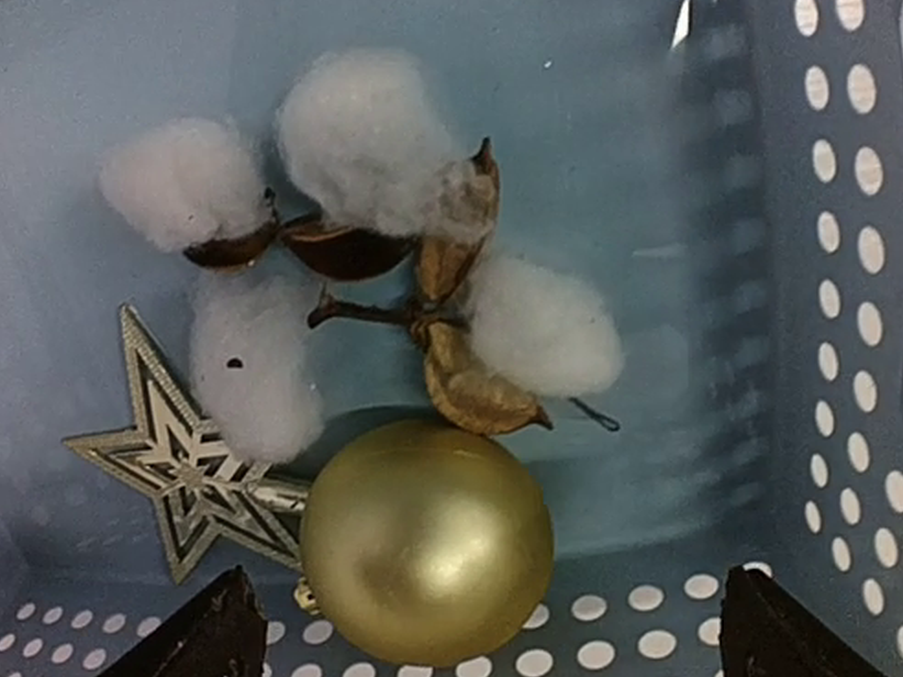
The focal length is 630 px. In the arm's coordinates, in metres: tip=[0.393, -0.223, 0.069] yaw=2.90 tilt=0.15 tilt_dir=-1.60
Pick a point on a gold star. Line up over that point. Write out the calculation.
Gold star: pixel (206, 492)
Spot straight below the gripper: (499, 514)
Offset right in the picture: about -0.082 m
Offset up in the picture: about -0.021 m, ignoring height (the point only appears above the landing spot because of the viewpoint)
Picture right, in the arm's axes = (cos(yaw), sin(yaw)) = (cos(2.90), sin(2.90)) = (-0.971, 0.239)
Picture up, in the arm's axes = (-sin(yaw), cos(yaw)) = (-0.239, -0.971)
Move = offset right * picture right + offset up * picture up = -0.082 * (-0.971, 0.239) + (-0.021) * (-0.239, -0.971) = (0.085, 0.001) m
Goal = tip + move = (0.393, -0.223) + (0.085, 0.001) = (0.478, -0.222) m
Length of the move = sqrt(0.085^2 + 0.001^2) = 0.085 m
Lined up to begin with (within 0.02 m)? 0.085 >= 0.02, so no
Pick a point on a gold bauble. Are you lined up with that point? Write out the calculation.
Gold bauble: pixel (426, 520)
Spot straight below the gripper: (499, 514)
Offset right in the picture: about -0.015 m
Offset up in the picture: about 0.001 m
Picture right, in the arm's axes = (cos(yaw), sin(yaw)) = (cos(2.90), sin(2.90)) = (-0.971, 0.239)
Picture up, in the arm's axes = (-sin(yaw), cos(yaw)) = (-0.239, -0.971)
Move = offset right * picture right + offset up * picture up = -0.015 * (-0.971, 0.239) + 0.001 * (-0.239, -0.971) = (0.014, -0.005) m
Goal = tip + move = (0.393, -0.223) + (0.014, -0.005) = (0.407, -0.228) m
Length of the move = sqrt(0.014^2 + (-0.005)^2) = 0.015 m
Lined up (within 0.02 m)? 0.015 < 0.02, so yes
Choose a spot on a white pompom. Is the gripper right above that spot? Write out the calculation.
White pompom: pixel (186, 184)
Spot straight below the gripper: (499, 514)
Offset right in the picture: about -0.062 m
Offset up in the picture: about 0.065 m
Picture right, in the arm's axes = (cos(yaw), sin(yaw)) = (cos(2.90), sin(2.90)) = (-0.971, 0.239)
Picture up, in the arm's axes = (-sin(yaw), cos(yaw)) = (-0.239, -0.971)
Move = offset right * picture right + offset up * picture up = -0.062 * (-0.971, 0.239) + 0.065 * (-0.239, -0.971) = (0.045, -0.078) m
Goal = tip + move = (0.393, -0.223) + (0.045, -0.078) = (0.438, -0.301) m
Length of the move = sqrt(0.045^2 + (-0.078)^2) = 0.090 m
Lined up (within 0.02 m)? 0.090 >= 0.02, so no
